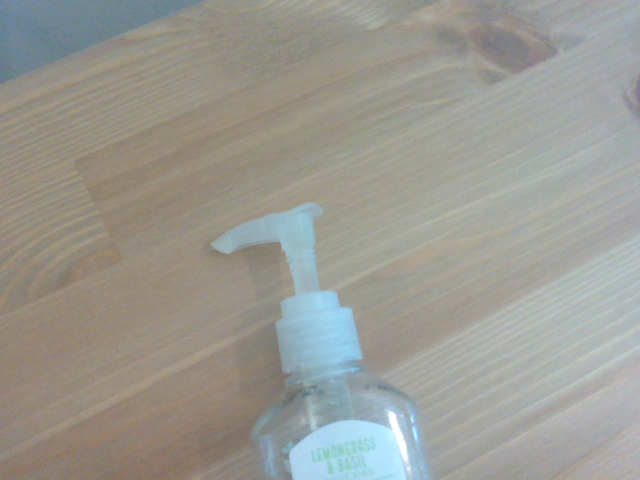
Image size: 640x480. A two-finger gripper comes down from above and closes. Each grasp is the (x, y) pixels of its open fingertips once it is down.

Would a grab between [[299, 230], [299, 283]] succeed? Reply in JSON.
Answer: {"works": false, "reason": "too_narrow"}

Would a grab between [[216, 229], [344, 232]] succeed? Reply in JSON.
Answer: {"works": false, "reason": "slips"}

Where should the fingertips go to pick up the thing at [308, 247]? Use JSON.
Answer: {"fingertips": [[279, 167], [298, 357]]}

